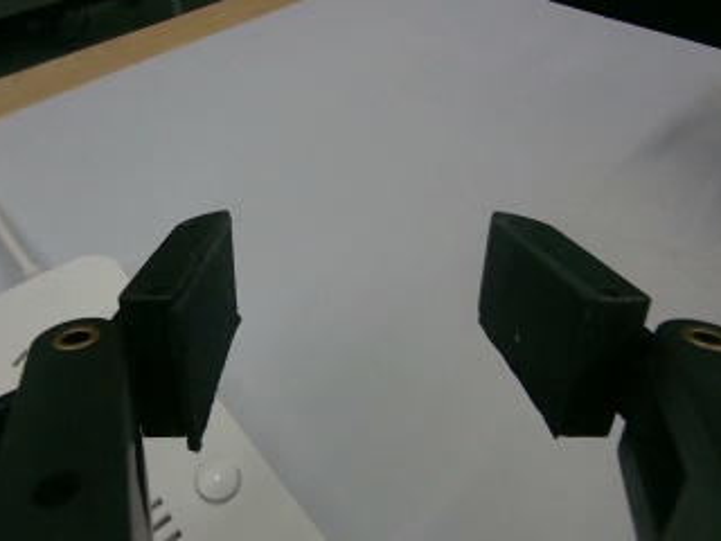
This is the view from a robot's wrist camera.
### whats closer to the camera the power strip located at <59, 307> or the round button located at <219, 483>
round button

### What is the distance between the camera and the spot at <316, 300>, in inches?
10.3

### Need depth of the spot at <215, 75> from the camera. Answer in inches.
16.2

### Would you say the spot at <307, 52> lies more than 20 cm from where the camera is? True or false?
true

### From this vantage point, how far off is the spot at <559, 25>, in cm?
51.6

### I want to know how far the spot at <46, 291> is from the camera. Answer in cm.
20.9

